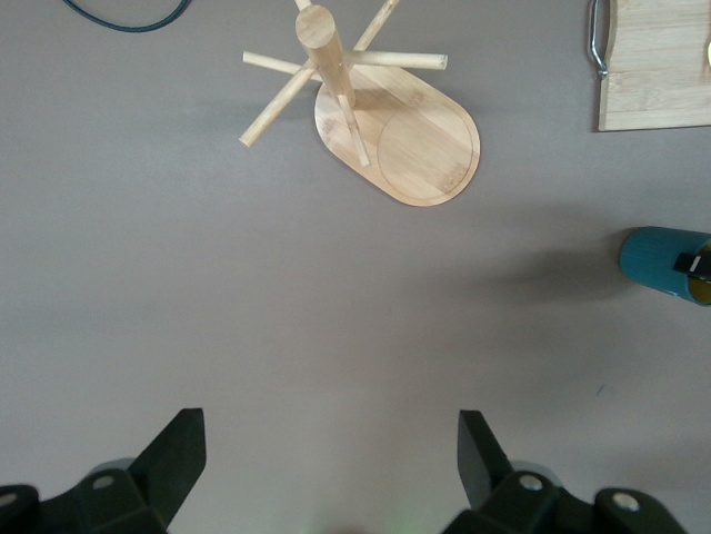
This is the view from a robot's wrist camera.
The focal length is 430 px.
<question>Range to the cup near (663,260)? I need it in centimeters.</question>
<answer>46.7</answer>
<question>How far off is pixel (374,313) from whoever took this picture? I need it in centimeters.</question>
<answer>60.1</answer>
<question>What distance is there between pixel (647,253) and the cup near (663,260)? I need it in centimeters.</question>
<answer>3.5</answer>
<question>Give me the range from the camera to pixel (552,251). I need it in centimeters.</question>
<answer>57.5</answer>
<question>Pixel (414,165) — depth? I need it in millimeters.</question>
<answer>546</answer>
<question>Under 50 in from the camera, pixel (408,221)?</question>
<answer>yes</answer>
